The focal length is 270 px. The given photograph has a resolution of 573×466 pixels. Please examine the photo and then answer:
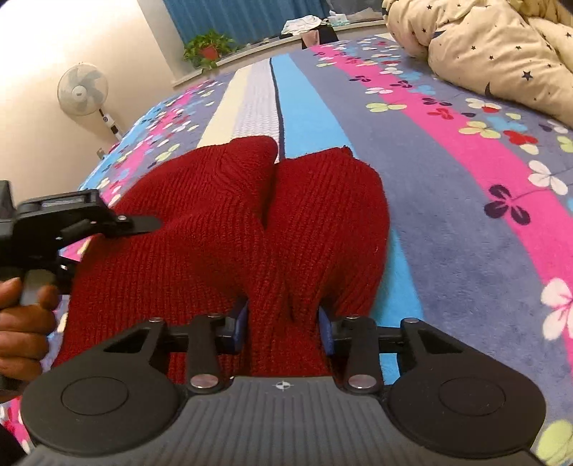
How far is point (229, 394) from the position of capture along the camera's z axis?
52 mm

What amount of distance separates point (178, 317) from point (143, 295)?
29mm

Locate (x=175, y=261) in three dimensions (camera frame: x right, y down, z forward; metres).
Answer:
(-0.070, 0.014, 0.164)

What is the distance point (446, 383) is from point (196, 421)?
0.189ft

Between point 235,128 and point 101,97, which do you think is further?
point 101,97

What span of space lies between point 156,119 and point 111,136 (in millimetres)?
1188

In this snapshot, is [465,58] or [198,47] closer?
[465,58]

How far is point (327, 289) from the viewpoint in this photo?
0.143 meters

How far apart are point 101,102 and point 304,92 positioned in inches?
69.92

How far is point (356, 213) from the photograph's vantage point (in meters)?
0.174

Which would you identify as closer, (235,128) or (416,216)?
(416,216)

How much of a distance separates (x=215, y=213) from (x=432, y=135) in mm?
341

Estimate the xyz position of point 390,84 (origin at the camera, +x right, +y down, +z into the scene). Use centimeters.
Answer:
(26.0, -37.5, 53.4)

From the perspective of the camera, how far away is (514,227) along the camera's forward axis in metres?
0.191

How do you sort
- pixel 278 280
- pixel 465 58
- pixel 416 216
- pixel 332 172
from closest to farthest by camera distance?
pixel 278 280 → pixel 332 172 → pixel 416 216 → pixel 465 58

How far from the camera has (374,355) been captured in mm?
68

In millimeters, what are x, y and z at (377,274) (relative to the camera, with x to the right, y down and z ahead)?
(59, 22, 159)

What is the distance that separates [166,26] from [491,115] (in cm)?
247.9

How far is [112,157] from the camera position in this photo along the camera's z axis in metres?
0.849

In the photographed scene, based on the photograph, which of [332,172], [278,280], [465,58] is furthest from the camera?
[465,58]

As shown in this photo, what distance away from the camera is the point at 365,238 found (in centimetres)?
16.8

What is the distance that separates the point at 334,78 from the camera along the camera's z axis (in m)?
0.657

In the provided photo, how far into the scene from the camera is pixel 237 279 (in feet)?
0.481
